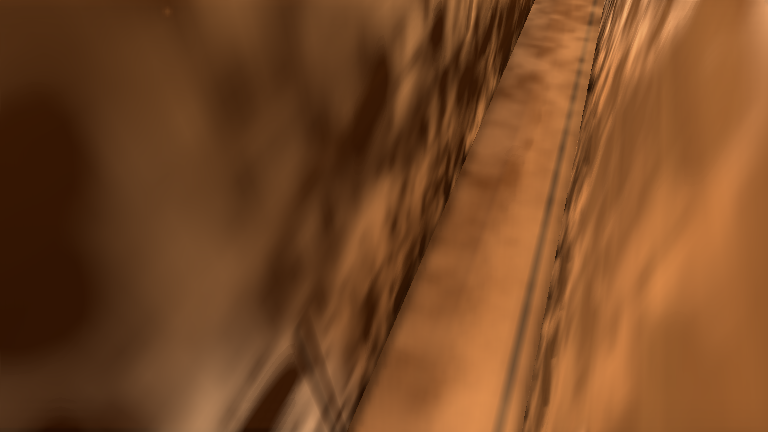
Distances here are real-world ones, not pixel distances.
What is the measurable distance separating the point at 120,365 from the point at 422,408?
18.4 centimetres

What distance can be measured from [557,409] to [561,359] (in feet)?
0.074

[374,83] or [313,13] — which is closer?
[313,13]

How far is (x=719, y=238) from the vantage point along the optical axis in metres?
0.067

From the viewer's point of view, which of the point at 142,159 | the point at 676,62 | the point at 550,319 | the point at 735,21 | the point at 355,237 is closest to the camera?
the point at 142,159

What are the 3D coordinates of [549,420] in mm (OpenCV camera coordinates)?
(59, 72, 156)

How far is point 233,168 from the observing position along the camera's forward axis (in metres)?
0.081

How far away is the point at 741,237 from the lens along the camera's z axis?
60 millimetres

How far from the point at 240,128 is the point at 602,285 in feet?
0.370

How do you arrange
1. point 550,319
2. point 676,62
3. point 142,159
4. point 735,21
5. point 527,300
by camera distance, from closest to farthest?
point 142,159 < point 735,21 < point 676,62 < point 550,319 < point 527,300

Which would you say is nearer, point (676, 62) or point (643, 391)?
point (643, 391)

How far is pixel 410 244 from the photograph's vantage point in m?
0.243

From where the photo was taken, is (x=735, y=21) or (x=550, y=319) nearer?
(x=735, y=21)

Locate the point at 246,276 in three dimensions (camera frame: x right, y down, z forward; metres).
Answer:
(-0.030, 0.013, 0.095)

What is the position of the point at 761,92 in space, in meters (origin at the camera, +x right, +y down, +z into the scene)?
(0.057, -0.019, 0.066)

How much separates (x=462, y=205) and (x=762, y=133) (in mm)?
257

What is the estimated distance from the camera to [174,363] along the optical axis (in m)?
0.080

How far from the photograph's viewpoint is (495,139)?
36.9cm

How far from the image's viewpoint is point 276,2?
80 mm

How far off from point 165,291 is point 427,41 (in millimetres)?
140

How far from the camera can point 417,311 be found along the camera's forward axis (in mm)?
263

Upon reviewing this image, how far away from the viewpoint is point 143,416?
0.250 ft

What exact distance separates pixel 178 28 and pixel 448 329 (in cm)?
22.3
